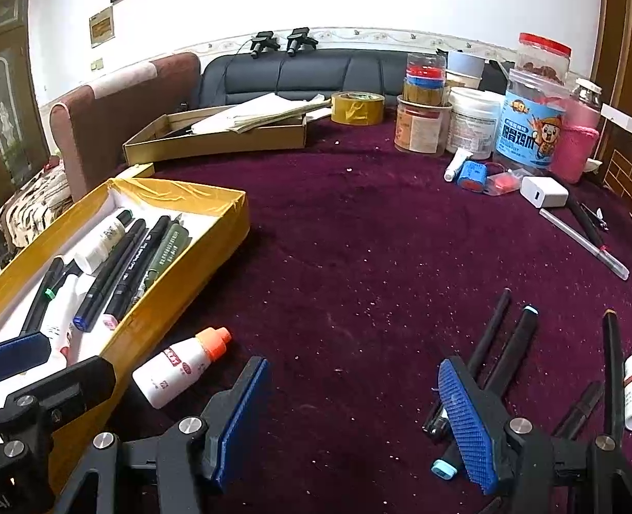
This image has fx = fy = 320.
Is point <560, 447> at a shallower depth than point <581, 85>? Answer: Yes
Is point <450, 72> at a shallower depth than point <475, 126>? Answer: No
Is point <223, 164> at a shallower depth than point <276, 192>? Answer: No
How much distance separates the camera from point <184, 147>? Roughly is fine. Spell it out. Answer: Forty-four centimetres
